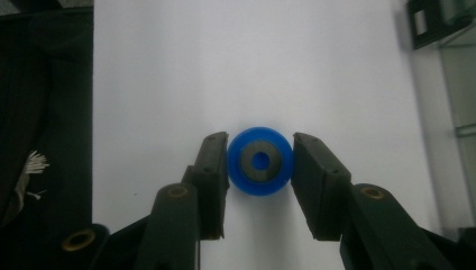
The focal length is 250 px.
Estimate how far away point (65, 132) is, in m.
0.174
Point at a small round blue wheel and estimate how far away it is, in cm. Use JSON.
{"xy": [259, 160], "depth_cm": 9.3}
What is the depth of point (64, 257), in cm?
5.0
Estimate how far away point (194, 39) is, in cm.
13.5
